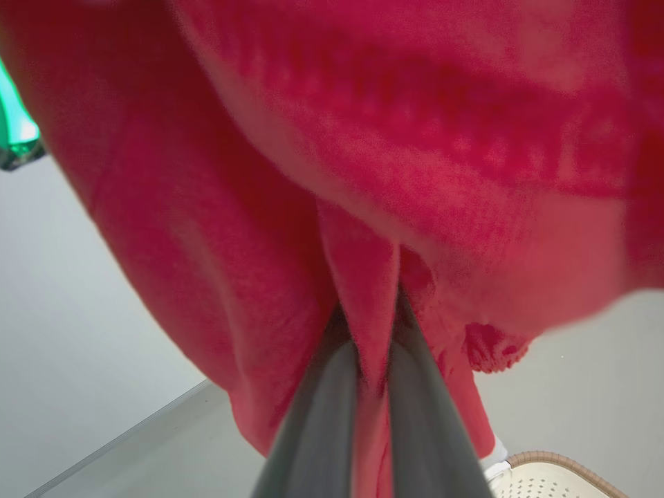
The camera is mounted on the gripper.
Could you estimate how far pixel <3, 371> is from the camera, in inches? Approximately 20.4 inches.
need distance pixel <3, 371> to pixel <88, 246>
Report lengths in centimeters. Close to 21.6 centimeters.
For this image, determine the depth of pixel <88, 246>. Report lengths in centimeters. That's 55.4 centimeters.
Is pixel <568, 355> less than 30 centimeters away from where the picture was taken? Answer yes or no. no
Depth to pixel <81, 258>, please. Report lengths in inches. 21.8 inches from the camera.
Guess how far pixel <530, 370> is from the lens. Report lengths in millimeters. Approximately 588 millimeters.
